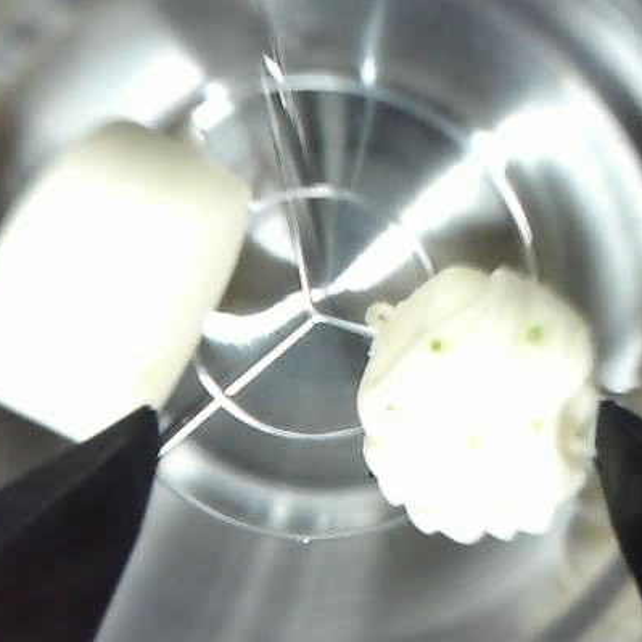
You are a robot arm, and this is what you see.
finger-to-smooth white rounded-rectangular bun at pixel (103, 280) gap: 5 cm.
